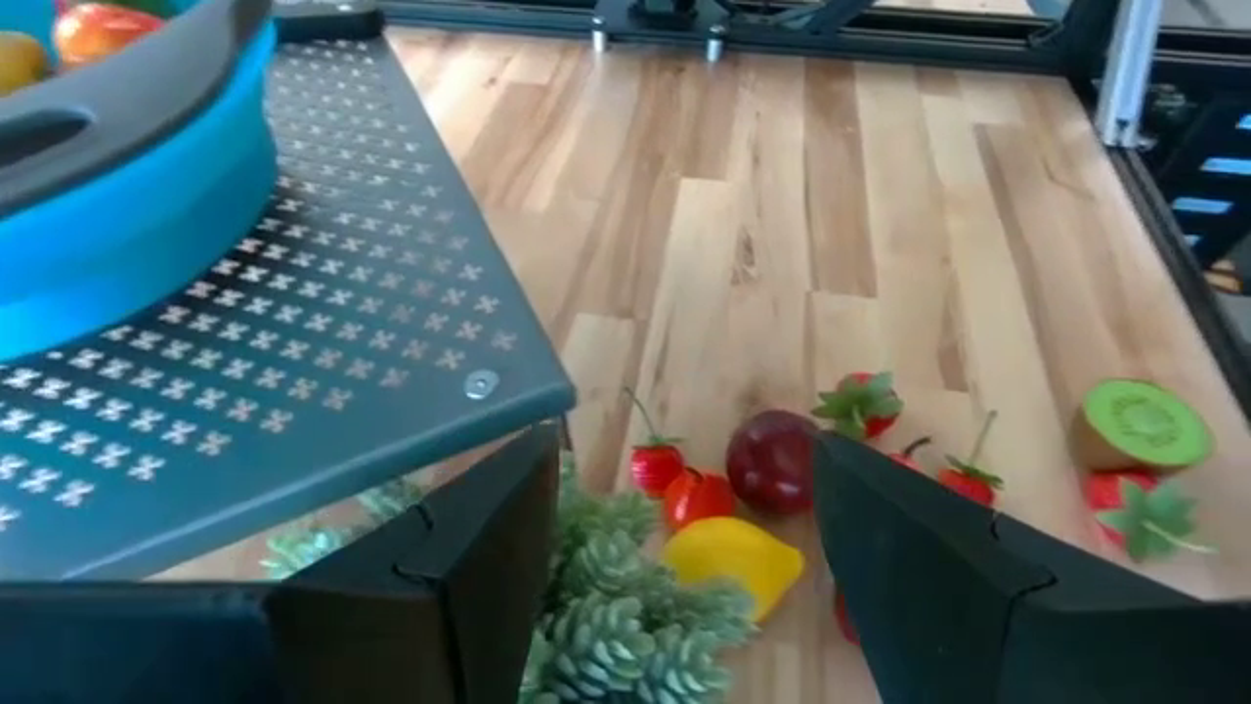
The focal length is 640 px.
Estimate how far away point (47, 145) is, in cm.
11.6
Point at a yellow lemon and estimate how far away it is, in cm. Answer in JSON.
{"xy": [724, 548], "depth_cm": 25.6}
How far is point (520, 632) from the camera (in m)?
0.083
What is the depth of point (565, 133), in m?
0.520
